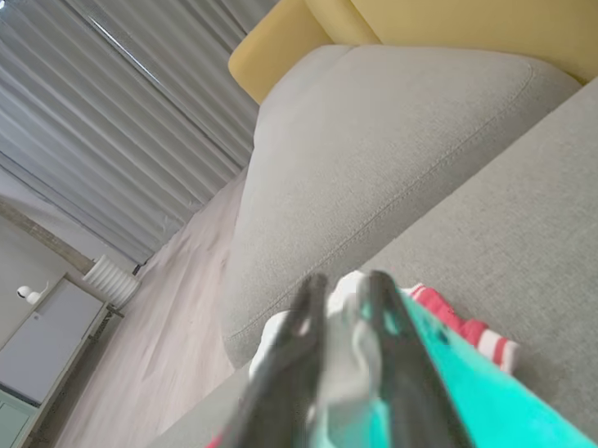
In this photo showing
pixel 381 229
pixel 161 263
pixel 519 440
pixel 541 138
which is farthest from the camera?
pixel 161 263

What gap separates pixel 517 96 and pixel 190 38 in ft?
10.97

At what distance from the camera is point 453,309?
8.02 inches

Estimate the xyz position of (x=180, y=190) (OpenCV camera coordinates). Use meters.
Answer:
(-1.054, -0.289, 3.791)

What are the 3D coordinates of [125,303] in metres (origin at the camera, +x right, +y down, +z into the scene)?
(-1.329, 0.622, 3.224)

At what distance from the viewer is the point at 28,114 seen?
3510 mm

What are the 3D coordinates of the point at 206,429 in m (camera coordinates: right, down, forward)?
(-0.074, 0.166, 0.321)

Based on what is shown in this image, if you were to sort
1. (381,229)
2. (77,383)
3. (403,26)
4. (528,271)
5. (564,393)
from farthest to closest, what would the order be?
(77,383) → (403,26) → (381,229) → (528,271) → (564,393)

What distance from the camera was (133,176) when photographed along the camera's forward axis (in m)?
3.73

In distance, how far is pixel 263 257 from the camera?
1.840ft

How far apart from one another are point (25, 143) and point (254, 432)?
424.5 cm

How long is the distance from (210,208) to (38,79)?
5.370 feet

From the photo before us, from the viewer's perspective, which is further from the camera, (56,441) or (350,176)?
(56,441)

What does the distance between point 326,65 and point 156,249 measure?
9.994 feet

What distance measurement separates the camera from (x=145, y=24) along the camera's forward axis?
327.1 cm

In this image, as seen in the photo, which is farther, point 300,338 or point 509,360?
point 509,360

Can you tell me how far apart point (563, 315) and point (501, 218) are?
0.291 ft

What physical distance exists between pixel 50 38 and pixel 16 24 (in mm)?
241

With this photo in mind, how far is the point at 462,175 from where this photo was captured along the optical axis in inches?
16.82

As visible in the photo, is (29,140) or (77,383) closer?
(77,383)

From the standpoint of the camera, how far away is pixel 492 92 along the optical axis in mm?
440

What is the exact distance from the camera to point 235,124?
11.720 feet

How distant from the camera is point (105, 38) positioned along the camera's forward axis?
3.31 meters
